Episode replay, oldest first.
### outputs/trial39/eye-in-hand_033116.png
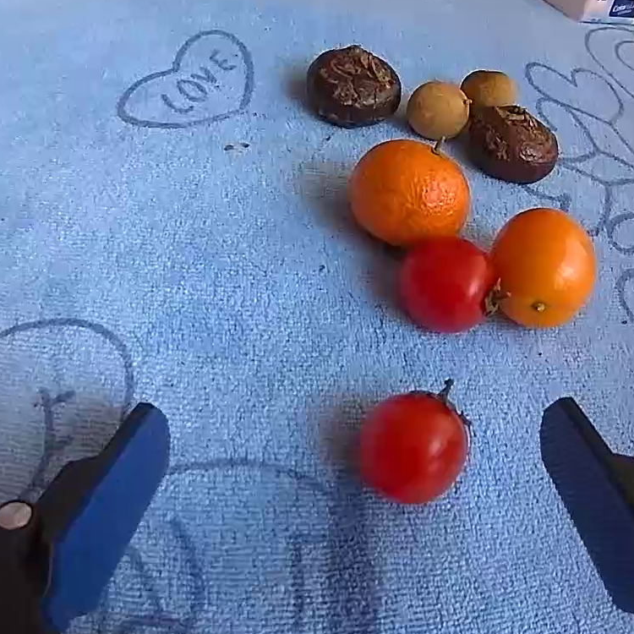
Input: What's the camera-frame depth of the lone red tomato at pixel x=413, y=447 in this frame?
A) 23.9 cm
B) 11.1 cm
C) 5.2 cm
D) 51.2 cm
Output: B) 11.1 cm
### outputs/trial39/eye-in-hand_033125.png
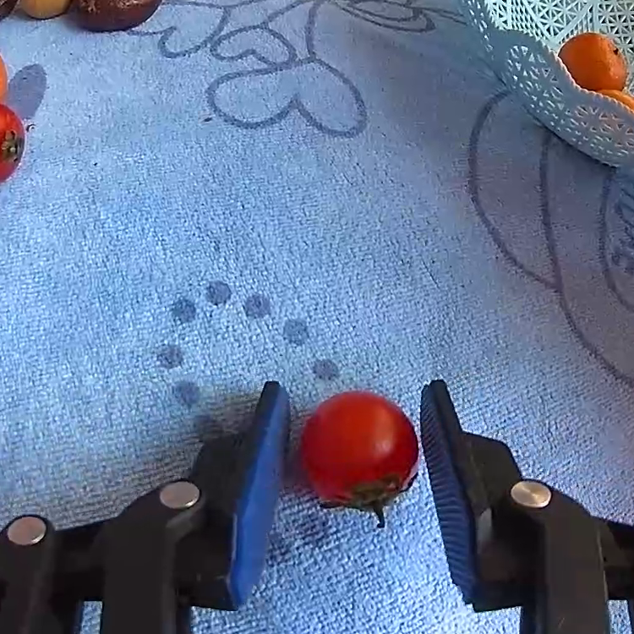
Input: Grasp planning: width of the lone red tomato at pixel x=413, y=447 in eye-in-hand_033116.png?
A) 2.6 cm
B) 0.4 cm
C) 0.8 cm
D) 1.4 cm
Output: A) 2.6 cm
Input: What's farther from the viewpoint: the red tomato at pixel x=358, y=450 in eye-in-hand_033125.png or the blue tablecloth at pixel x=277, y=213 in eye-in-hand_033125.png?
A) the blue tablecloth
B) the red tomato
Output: A) the blue tablecloth
